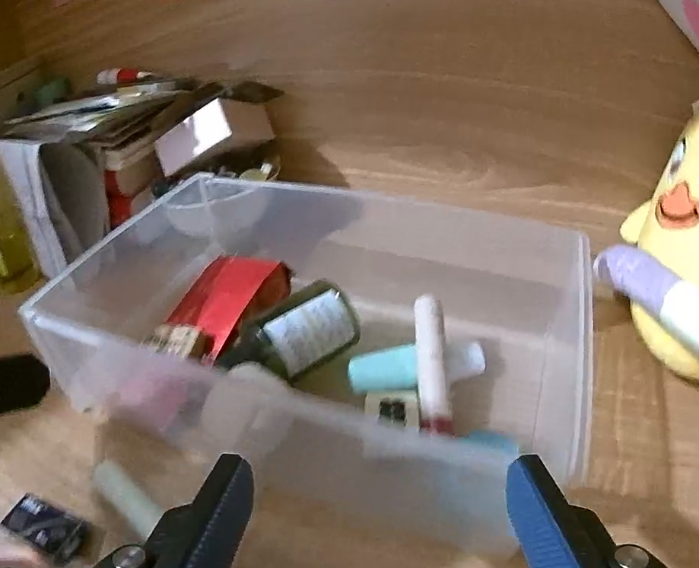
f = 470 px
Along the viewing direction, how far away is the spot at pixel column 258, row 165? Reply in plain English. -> The image puts the spot at pixel column 258, row 165 at a depth of 378 mm.
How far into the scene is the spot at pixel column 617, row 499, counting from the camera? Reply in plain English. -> Relative to the camera, the spot at pixel column 617, row 499 sits at a depth of 179 mm.
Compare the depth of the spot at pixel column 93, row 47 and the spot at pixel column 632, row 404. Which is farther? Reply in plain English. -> Ranking the spot at pixel column 93, row 47 and the spot at pixel column 632, row 404 by depth, the farther comes out as the spot at pixel column 93, row 47.
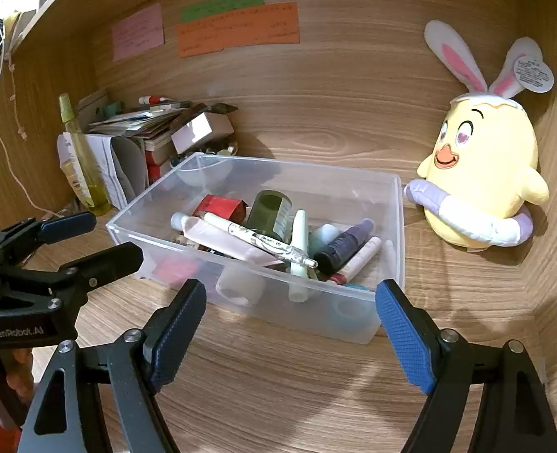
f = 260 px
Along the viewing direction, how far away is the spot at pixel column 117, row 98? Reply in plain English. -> The image puts the spot at pixel column 117, row 98 at a depth of 425 mm.
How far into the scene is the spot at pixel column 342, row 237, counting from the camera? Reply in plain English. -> Relative to the camera, the spot at pixel column 342, row 237 sits at a depth of 248 mm.
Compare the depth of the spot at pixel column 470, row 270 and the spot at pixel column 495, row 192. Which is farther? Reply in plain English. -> Ranking the spot at pixel column 470, row 270 and the spot at pixel column 495, row 192 by depth, the farther comes out as the spot at pixel column 470, row 270.
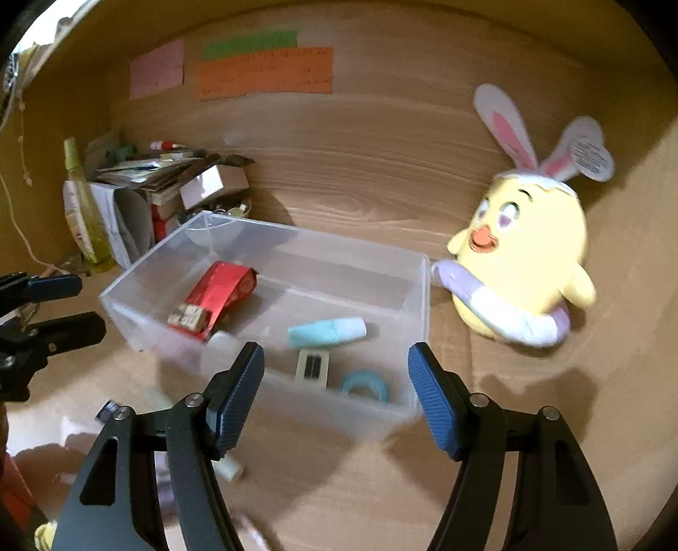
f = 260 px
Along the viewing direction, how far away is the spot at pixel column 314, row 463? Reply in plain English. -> The image puts the spot at pixel column 314, row 463 at a depth of 156 mm.
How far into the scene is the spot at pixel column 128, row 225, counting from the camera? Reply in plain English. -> Relative to the camera, the spot at pixel column 128, row 225 sits at a depth of 263 mm.
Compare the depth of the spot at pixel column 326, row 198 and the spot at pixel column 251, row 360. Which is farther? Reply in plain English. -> Ranking the spot at pixel column 326, row 198 and the spot at pixel column 251, row 360 by depth, the farther comes out as the spot at pixel column 326, row 198.
